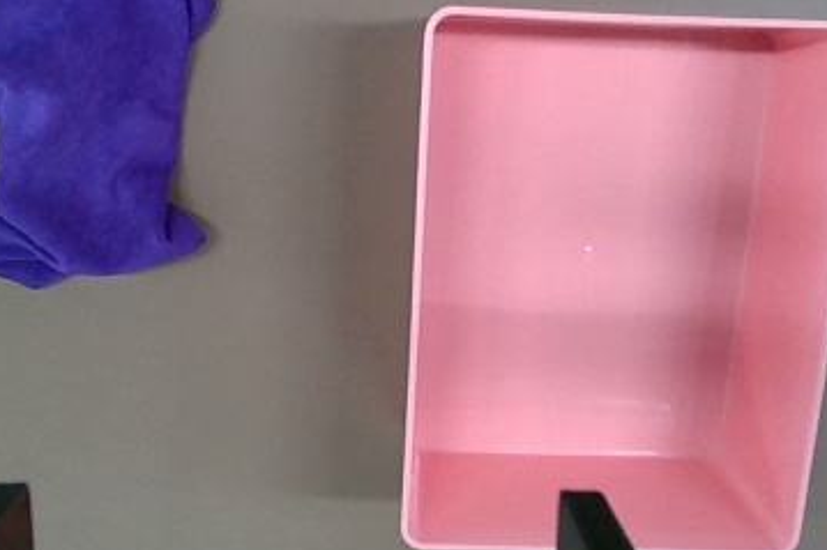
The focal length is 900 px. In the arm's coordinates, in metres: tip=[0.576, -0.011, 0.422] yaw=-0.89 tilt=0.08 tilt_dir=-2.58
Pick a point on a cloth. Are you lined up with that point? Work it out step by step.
Cloth: at (86, 136)
Where the gripper would land: (345, 148)
Offset right in the picture ~ -0.161 m
Offset up in the picture ~ 0.012 m
Picture right, in the arm's axes = (cos(yaw), sin(yaw)) = (cos(-0.89), sin(-0.89)) = (0.629, -0.777)
Picture up, in the arm's axes = (-sin(yaw), cos(yaw)) = (0.777, 0.629)
Move = offset right * picture right + offset up * picture up = -0.161 * (0.629, -0.777) + 0.012 * (0.777, 0.629) = (-0.092, 0.133) m
Goal = tip + move = (0.576, -0.011) + (-0.092, 0.133) = (0.484, 0.122) m
Distance to move = sqrt((-0.092)**2 + 0.133**2) = 0.162 m
Lined up (within 0.02 m)? 0.162 >= 0.02, so no
